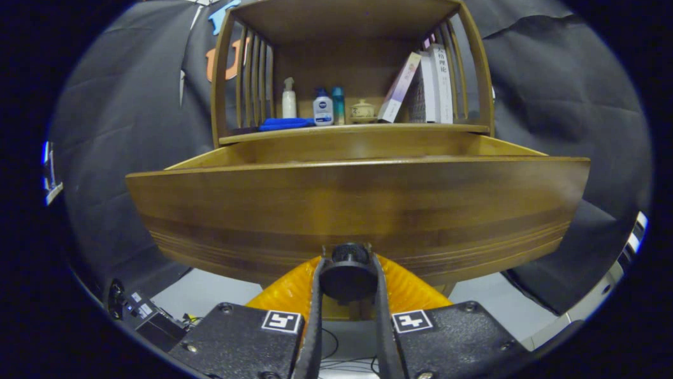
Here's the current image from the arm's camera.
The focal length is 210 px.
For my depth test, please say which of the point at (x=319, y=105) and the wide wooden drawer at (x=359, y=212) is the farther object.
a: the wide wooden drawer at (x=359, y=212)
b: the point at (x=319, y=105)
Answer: b
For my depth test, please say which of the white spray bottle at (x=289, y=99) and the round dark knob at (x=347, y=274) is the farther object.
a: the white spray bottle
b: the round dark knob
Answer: a
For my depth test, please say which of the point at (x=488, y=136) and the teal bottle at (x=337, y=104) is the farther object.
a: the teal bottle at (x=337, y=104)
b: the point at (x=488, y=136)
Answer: a
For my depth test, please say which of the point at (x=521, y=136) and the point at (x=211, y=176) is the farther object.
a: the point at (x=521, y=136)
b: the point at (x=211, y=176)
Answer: a
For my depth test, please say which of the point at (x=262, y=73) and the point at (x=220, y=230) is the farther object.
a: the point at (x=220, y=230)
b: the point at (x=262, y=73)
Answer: b
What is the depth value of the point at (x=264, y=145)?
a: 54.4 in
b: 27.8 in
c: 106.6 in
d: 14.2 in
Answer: d
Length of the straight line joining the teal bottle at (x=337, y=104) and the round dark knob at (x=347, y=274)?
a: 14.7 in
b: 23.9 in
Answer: b
